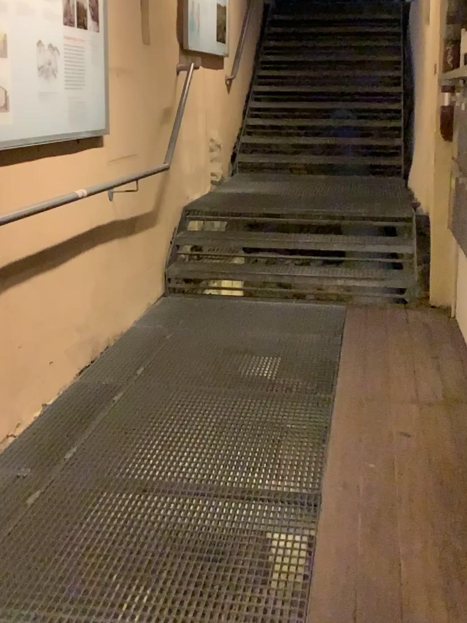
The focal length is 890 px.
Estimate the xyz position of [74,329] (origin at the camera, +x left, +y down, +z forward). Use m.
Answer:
(0.76, 0.08, 4.30)

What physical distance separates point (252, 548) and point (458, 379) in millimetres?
1896

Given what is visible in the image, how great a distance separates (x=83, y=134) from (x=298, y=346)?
156 cm

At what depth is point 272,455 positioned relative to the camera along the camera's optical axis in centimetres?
337

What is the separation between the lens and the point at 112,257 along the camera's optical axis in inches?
188

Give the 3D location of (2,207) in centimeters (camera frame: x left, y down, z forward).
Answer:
(90, -41, 344)

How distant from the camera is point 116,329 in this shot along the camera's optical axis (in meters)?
4.92

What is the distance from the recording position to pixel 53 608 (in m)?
2.39

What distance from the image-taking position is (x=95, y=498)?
9.86 ft

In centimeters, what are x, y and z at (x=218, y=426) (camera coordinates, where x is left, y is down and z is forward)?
(6, 46, 365)

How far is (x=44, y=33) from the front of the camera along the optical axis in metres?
3.69

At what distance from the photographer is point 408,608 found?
2.41 metres

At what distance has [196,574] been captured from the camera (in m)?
2.56

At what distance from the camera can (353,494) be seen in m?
3.06
